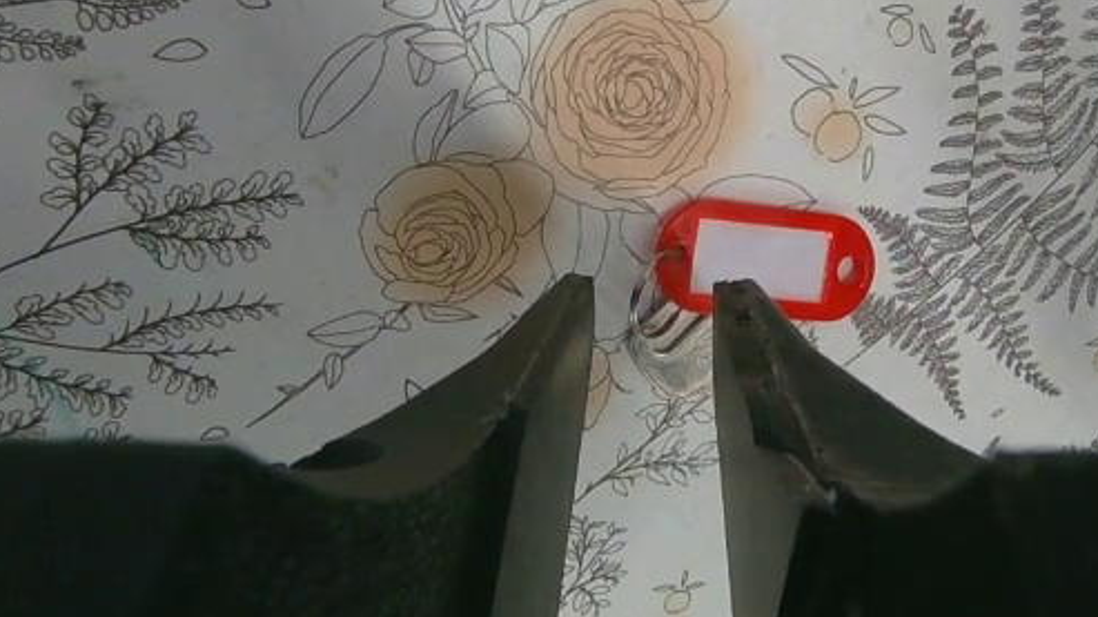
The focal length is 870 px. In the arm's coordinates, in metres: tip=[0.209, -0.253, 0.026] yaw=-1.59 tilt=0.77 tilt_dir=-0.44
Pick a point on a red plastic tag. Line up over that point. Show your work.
Red plastic tag: pixel (809, 257)
Going straight down, the gripper lands at: (617, 273)
Gap right in the picture ≈ 0.040 m
Gap up in the picture ≈ 0.000 m
Picture right, in the arm's axes = (cos(yaw), sin(yaw)) = (cos(-1.59), sin(-1.59)) = (-0.019, -1.000)
Picture up, in the arm's axes = (-sin(yaw), cos(yaw)) = (1.000, -0.019)
Move = gap right × picture right + gap up × picture up = 0.040 × (-0.019, -1.000) + 0.000 × (1.000, -0.019) = (-0.001, -0.040) m
Goal = tip + move = (0.209, -0.253) + (-0.001, -0.040) = (0.208, -0.293) m
Distance to move = √((-0.001)² + (-0.040)²) = 0.040 m
Lined up to begin with (within 0.02 m)? 0.040 ≥ 0.02, so no
